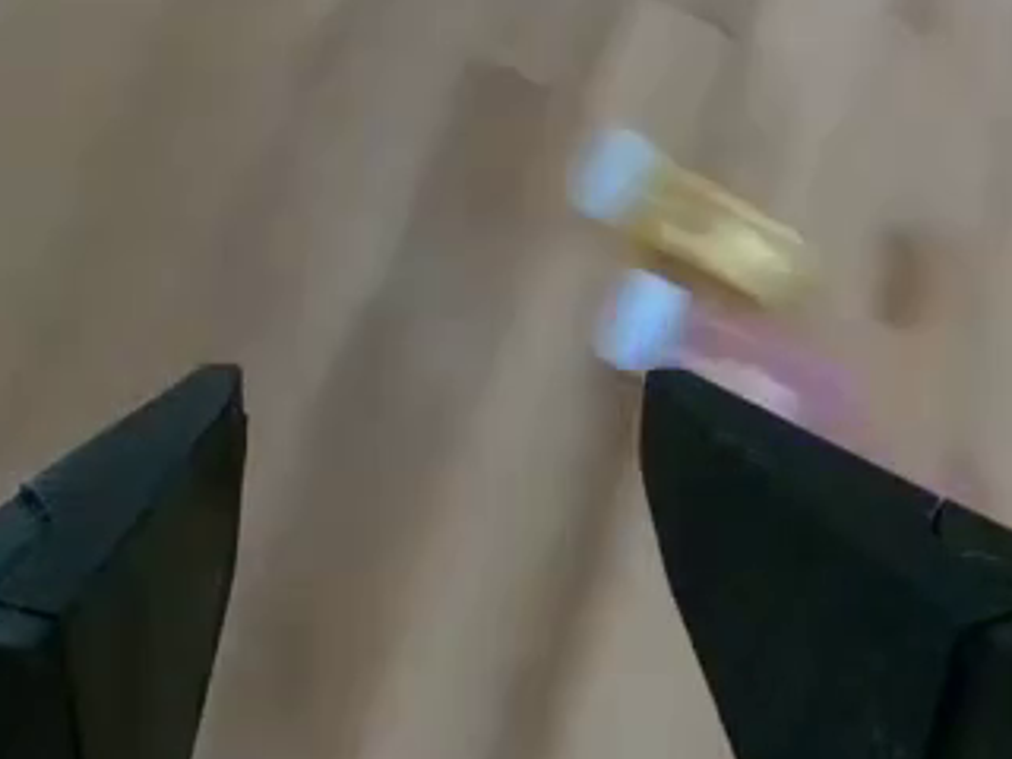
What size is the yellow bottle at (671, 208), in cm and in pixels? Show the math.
Physical size ~ 7.6 cm
Edges: (586, 158), (802, 284)
Apparent size = sqrt((802 - 586)**2 + (284 - 158)**2) = 250 px
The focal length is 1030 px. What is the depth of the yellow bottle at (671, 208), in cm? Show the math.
Depth = focal length * physical size / apparent size = 1030 * 7.6 / 250 = 31.3 cm
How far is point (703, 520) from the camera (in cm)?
9.1
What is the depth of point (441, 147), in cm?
29.9
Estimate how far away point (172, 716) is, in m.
0.078
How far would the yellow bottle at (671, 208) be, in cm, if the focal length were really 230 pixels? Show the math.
Depth = focal length * physical size / apparent size = 230 * 7.6 / 250 = 7.0 cm
